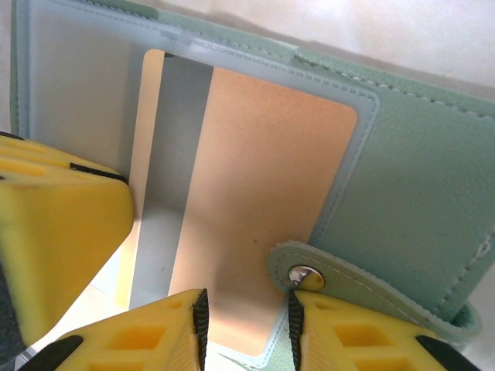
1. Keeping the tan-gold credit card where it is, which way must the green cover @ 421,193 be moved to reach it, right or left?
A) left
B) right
A)
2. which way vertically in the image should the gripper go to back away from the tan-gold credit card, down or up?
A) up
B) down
B)
